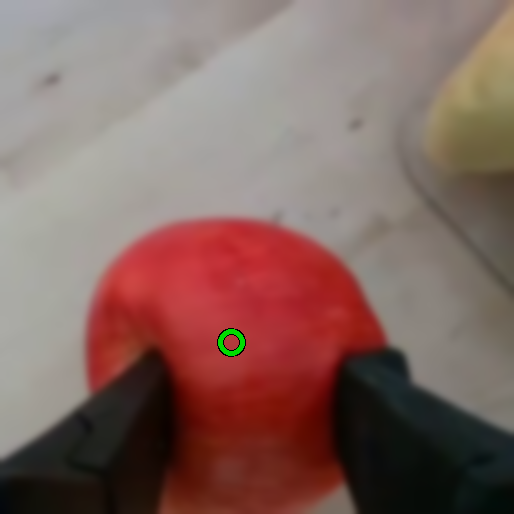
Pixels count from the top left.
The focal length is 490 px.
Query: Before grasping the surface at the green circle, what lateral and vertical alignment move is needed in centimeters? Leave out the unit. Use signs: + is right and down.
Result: [-0.4, -1.0]
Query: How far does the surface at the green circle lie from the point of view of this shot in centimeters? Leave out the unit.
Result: 9.7
